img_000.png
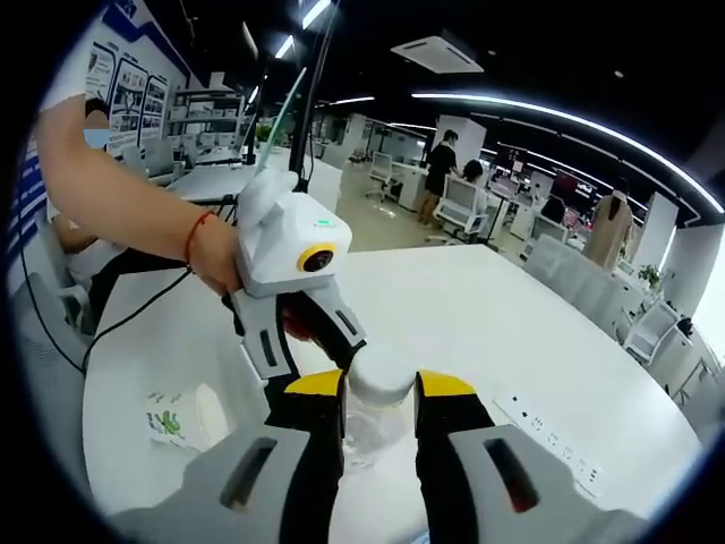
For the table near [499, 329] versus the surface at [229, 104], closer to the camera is the table near [499, 329].
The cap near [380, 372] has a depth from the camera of ten centimetres.
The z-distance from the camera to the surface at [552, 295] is sixty-six centimetres.
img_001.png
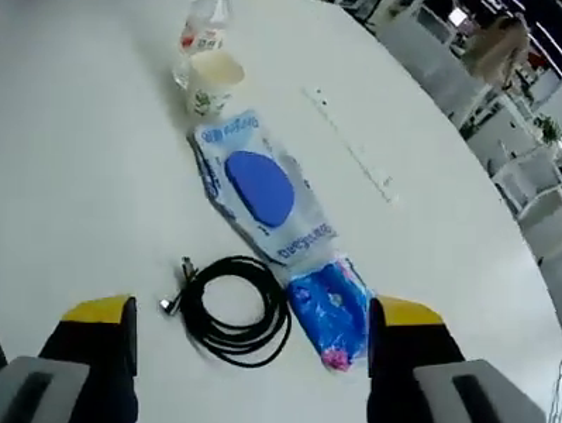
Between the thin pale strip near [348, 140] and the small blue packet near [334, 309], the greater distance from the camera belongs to the thin pale strip.
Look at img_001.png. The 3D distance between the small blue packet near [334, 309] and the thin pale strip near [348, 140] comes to thirty-two centimetres.
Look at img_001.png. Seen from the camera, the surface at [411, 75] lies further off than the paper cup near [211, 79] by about sixty-eight centimetres.
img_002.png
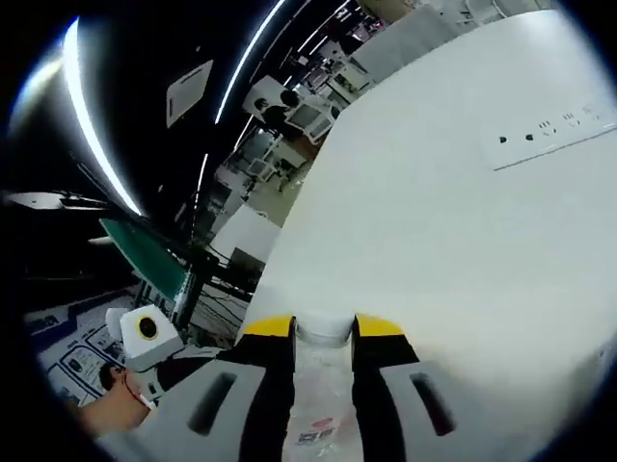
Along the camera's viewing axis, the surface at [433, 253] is sixteen centimetres out.
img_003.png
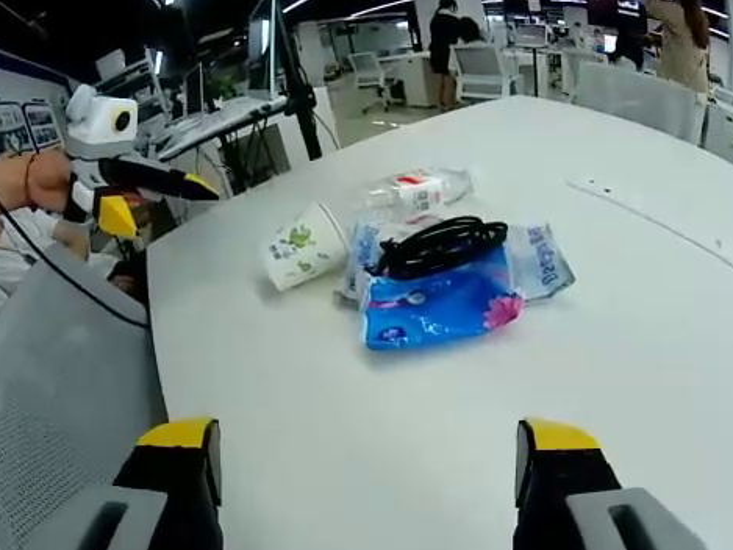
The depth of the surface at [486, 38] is two hundred thirty-two centimetres.
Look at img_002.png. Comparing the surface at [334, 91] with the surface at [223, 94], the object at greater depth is the surface at [223, 94].
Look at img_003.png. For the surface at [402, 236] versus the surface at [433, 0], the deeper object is the surface at [433, 0].
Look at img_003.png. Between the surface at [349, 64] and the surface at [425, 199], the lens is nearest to the surface at [425, 199].
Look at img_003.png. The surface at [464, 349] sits twenty-four centimetres from the camera.
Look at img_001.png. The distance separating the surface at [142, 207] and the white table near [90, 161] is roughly nine centimetres.
